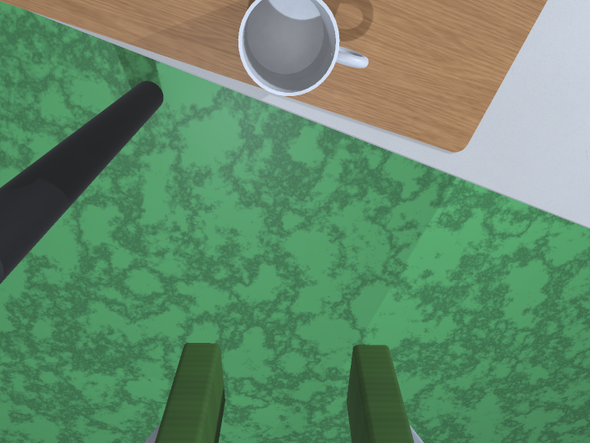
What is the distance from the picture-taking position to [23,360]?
72.53 inches

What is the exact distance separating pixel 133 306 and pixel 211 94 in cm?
94.1

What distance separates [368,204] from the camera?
5.103 feet

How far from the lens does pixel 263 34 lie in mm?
423

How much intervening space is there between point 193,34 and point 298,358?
172.2 centimetres

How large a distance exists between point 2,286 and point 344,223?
1361 mm

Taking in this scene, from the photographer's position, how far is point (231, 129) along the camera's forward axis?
4.555 feet

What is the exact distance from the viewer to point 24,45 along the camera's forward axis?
1232 mm

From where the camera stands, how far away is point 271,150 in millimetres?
1432

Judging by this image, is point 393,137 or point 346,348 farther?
point 346,348

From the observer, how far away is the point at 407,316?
1.84 meters

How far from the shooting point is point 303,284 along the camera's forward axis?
172.1 cm

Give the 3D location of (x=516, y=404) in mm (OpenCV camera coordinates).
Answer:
(1156, 955, 2184)

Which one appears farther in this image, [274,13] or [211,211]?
[211,211]

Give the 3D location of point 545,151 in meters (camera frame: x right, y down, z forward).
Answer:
(0.305, -0.085, 0.509)

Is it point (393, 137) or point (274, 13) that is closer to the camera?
point (274, 13)

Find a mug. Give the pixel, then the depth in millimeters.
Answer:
(292, 45), 429 millimeters

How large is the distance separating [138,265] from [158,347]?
442 millimetres
